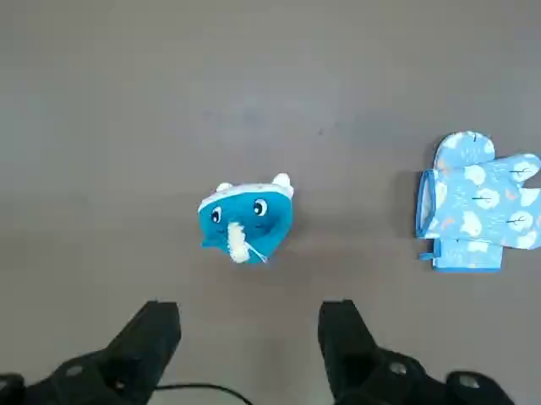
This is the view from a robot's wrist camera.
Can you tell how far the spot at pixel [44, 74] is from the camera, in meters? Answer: 0.578
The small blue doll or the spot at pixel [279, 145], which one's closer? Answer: small blue doll
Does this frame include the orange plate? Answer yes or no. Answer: No.
